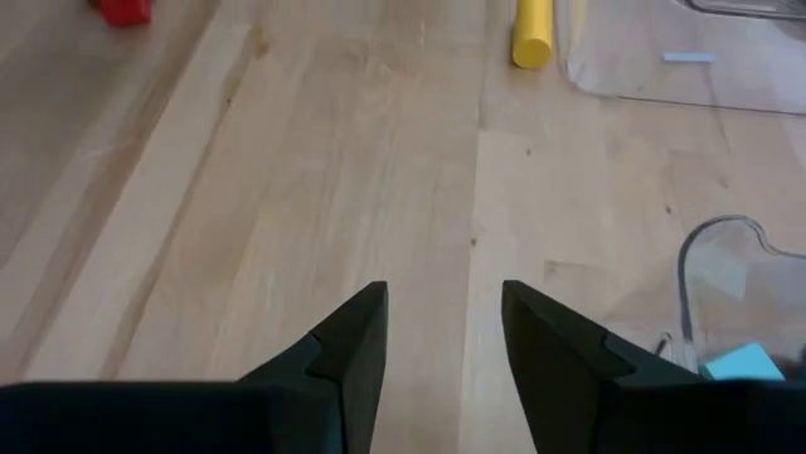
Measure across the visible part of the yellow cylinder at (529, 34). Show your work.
Real span ≈ 3.0 cm
Endpoints: (513, 34), (552, 34)
Span in the image = 552 − 513 = 39 px
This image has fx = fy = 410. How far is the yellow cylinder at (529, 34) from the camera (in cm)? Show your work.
Distance from the camera = focal length × real span / span in the image = 410 × 3.0 / 39 = 31.5 cm
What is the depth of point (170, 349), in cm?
22.6
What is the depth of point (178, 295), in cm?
24.0
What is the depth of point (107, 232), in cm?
25.6
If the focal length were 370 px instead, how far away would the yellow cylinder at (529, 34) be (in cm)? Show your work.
Distance from the camera = focal length × real span / span in the image = 370 × 3.0 / 39 = 28.5 cm
